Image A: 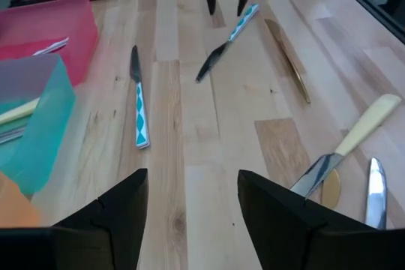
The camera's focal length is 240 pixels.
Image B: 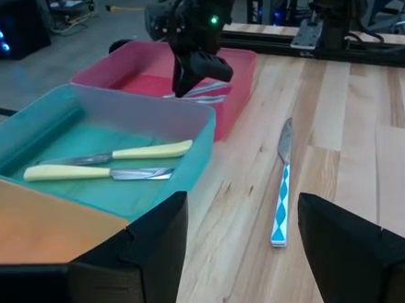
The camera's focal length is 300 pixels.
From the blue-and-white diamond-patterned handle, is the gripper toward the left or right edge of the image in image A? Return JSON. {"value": "right"}
